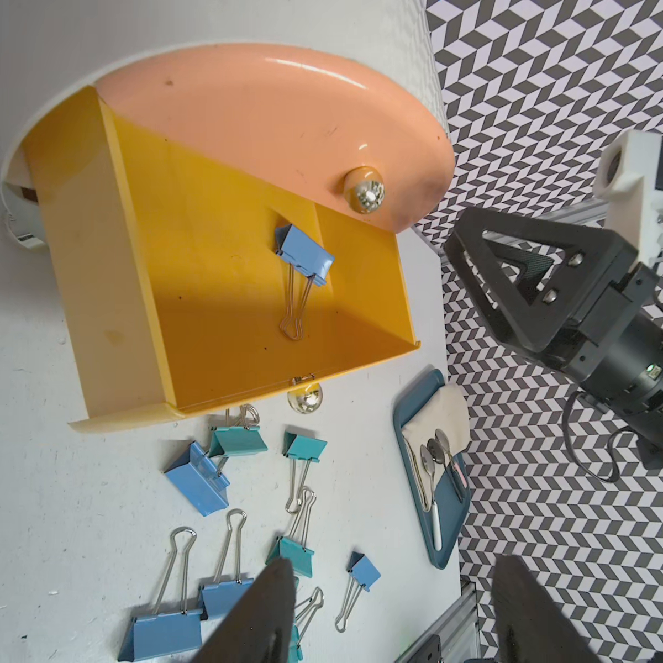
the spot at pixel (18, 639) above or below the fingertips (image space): below
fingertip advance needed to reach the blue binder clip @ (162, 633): 9.3 centimetres
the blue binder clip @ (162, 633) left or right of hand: left
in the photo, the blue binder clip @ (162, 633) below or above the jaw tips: below
